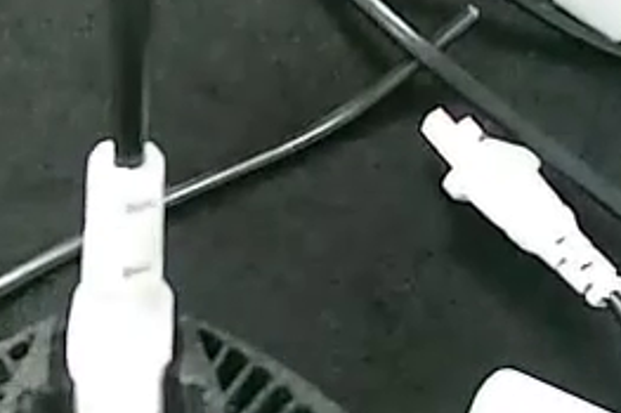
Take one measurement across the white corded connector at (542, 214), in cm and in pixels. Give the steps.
Real size ≈ 5.0 cm
Edges: (424, 123), (620, 274)
Size in the image = √((620 - 424)² + (274 - 123)²) = 247 px
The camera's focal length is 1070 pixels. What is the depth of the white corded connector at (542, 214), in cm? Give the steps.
Distance = focal length · real size / size in the image = 1070 · 5.0 / 247 = 21.7 cm
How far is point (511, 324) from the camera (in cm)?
22.5
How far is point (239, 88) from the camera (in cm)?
24.8
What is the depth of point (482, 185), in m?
0.22
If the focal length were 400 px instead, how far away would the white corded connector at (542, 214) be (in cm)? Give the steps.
Distance = focal length · real size / size in the image = 400 · 5.0 / 247 = 8.1 cm
